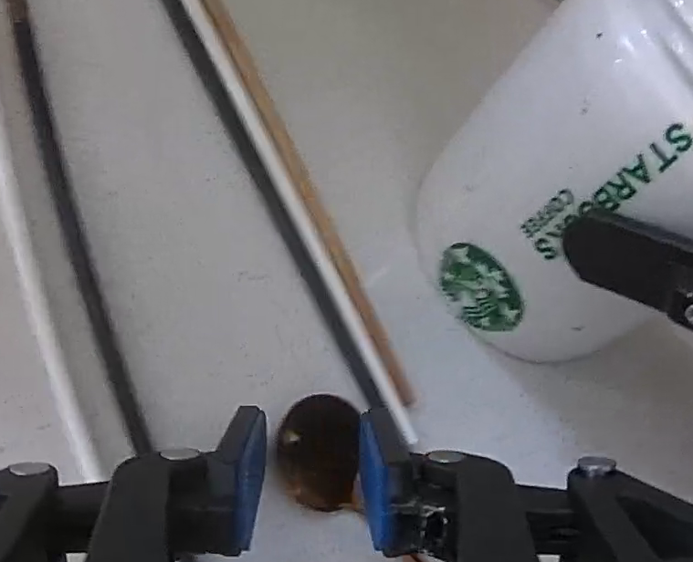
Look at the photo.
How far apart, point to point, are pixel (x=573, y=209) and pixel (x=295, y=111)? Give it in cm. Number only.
10.7

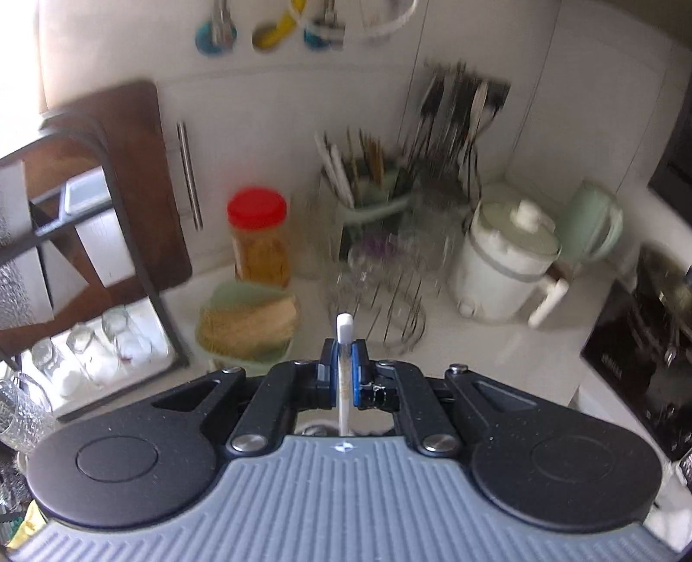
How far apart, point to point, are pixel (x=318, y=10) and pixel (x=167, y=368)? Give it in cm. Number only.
56.8

